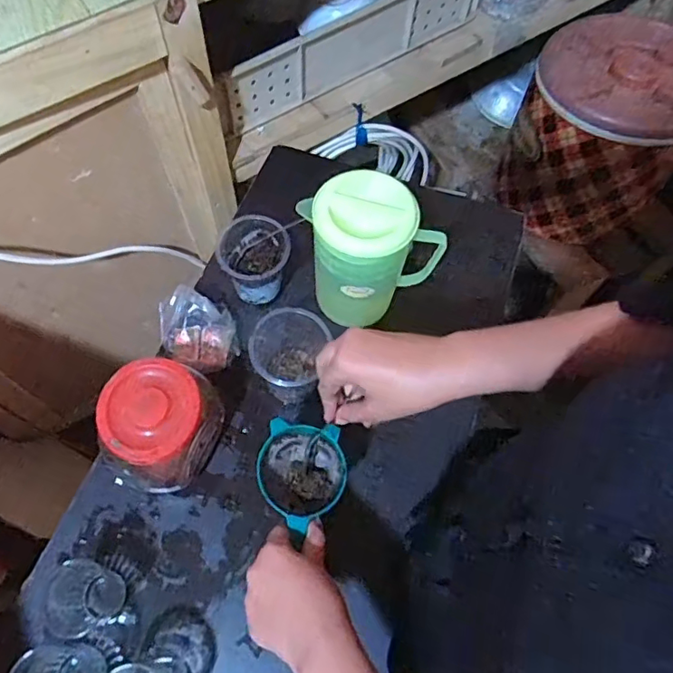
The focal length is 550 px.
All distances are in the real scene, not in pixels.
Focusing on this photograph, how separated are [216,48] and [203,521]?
0.940 meters

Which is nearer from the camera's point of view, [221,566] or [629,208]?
[221,566]

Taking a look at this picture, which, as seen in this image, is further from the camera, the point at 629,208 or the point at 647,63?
the point at 629,208

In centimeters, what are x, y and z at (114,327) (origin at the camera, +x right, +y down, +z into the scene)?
(-45.6, -2.0, 108.5)

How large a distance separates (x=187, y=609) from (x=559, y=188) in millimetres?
844

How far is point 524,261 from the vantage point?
1.102m

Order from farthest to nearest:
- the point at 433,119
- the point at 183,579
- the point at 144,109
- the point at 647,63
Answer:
the point at 433,119, the point at 647,63, the point at 144,109, the point at 183,579

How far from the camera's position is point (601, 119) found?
2.837 ft

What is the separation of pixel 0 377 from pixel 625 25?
4.121 ft

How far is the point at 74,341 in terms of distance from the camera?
104.8 centimetres

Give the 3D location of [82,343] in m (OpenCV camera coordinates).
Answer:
(-0.516, 0.014, 1.070)

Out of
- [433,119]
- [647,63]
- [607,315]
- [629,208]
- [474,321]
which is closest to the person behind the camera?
[607,315]

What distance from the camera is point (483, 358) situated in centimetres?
44.3

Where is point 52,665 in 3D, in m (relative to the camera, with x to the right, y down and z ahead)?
(-0.283, 0.321, 0.560)

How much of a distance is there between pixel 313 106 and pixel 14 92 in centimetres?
50.6

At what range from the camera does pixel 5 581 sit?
75.5 cm

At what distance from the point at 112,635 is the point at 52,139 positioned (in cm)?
58.7

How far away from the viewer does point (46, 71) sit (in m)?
0.556

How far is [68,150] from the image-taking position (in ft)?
2.251

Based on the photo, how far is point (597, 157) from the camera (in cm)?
89.8

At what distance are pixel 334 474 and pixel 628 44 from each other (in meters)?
0.840

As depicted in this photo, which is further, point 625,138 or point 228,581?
point 625,138

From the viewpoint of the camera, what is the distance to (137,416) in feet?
1.780
